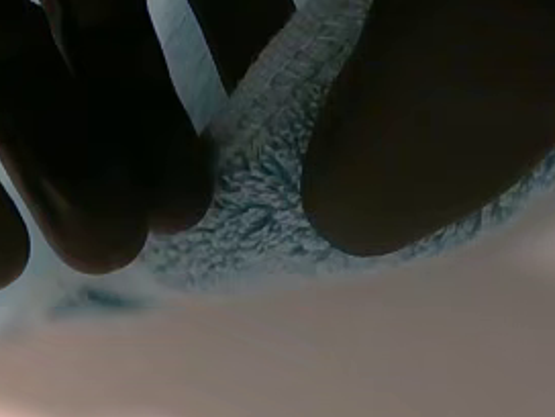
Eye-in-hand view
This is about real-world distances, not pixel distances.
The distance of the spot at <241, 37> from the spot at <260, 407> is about 113 mm.
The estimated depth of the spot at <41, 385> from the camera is 281 mm.
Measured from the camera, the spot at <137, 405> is 250 mm away.
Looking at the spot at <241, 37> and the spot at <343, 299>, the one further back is the spot at <343, 299>.
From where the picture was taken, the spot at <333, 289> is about 224 mm away.
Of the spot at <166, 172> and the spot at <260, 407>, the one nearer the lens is the spot at <166, 172>.
